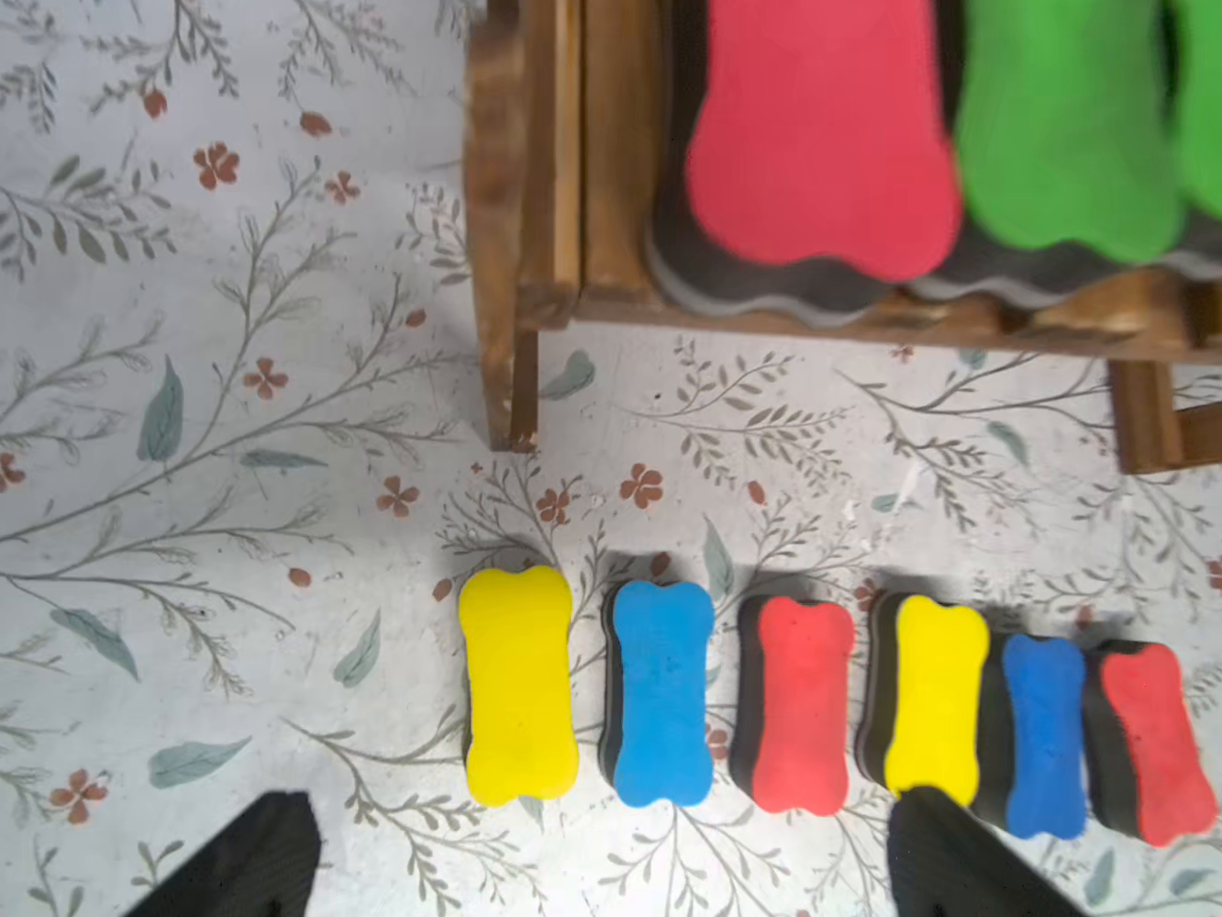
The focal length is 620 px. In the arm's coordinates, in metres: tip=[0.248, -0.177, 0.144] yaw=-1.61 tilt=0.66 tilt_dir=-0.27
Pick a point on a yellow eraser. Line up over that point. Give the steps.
Yellow eraser: at (516, 610)
Where the gripper would land: (532, 691)
Error right in the image ~ -0.007 m
Error up in the image ~ 0.025 m
Image right, in the arm's axes = (cos(yaw), sin(yaw)) = (cos(-1.61), sin(-1.61)) = (-0.039, -0.999)
Image up, in the arm's axes = (-sin(yaw), cos(yaw)) = (0.999, -0.039)
Move = error right * image right + error up * image up = -0.007 * (-0.039, -0.999) + 0.025 * (0.999, -0.039) = (0.025, 0.006) m
Goal = tip + move = (0.248, -0.177) + (0.025, 0.006) = (0.273, -0.171) m
Length of the move = sqrt(0.025**2 + 0.006**2) = 0.026 m
Lined up before the move (within 0.02 m)? 0.026 >= 0.02, so no
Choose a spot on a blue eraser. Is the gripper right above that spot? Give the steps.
Blue eraser: at (1042, 664)
Where the gripper would land: (532, 691)
Error right in the image ~ 0.195 m
Error up in the image ~ 0.005 m
Image right, in the arm's axes = (cos(yaw), sin(yaw)) = (cos(-1.61), sin(-1.61)) = (-0.039, -0.999)
Image up, in the arm's axes = (-sin(yaw), cos(yaw)) = (0.999, -0.039)
Move = error right * image right + error up * image up = 0.195 * (-0.039, -0.999) + 0.005 * (0.999, -0.039) = (-0.003, -0.195) m
Goal = tip + move = (0.248, -0.177) + (-0.003, -0.195) = (0.245, -0.372) m
Length of the move = sqrt((-0.003)**2 + (-0.195)**2) = 0.195 m
Lined up (within 0.02 m)? 0.195 >= 0.02, so no
